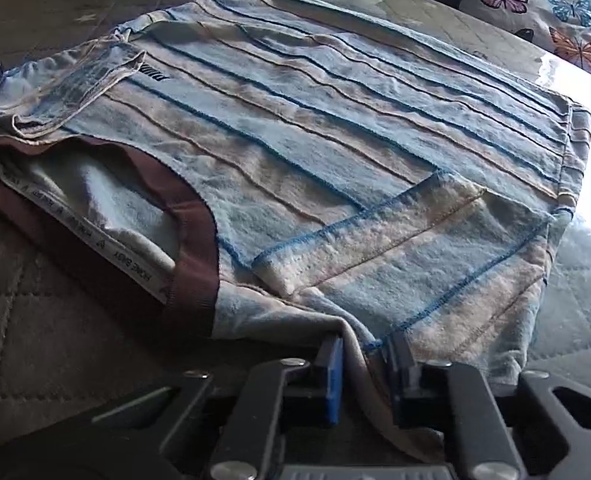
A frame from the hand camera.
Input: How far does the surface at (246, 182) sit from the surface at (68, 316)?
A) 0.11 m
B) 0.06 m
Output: A
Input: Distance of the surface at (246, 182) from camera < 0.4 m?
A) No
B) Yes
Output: B
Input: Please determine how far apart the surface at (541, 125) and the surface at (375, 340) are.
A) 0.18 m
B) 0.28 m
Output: B
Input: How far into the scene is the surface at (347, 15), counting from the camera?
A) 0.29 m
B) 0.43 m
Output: B
